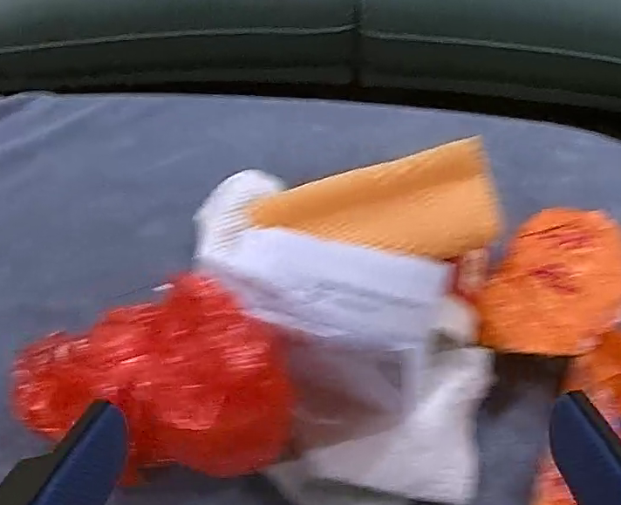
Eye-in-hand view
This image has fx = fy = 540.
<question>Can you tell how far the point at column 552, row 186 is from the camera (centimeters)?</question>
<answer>Approximately 38.1cm.</answer>
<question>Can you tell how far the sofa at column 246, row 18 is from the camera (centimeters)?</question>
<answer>Approximately 79.5cm.</answer>
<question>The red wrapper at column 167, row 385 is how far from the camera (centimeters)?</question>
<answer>Approximately 19.7cm.</answer>
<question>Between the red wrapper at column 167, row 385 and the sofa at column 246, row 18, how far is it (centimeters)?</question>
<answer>Approximately 73.3cm.</answer>
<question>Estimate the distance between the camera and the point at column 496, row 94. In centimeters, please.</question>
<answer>Approximately 90.6cm.</answer>
